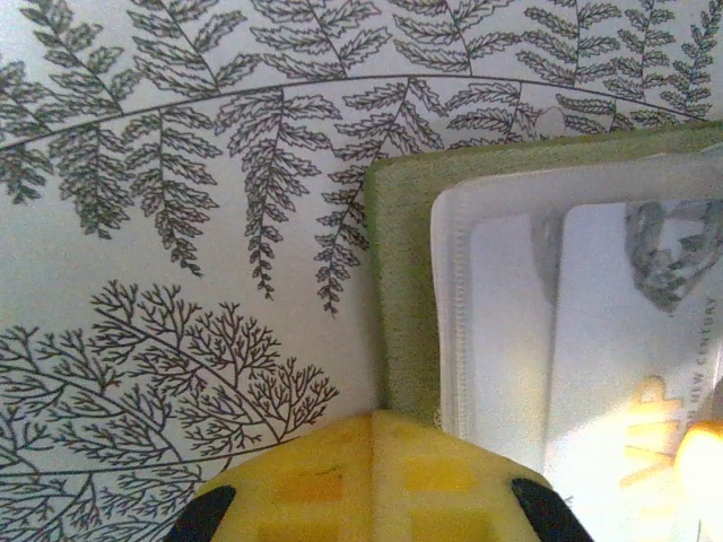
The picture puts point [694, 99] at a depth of 10.3 centimetres.
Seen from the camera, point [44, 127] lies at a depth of 6.3 centimetres.
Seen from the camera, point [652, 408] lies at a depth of 9.3 centimetres.
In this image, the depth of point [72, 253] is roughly 6.8 centimetres.
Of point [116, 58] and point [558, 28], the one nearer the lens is point [116, 58].
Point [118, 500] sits 7.9 centimetres from the camera.
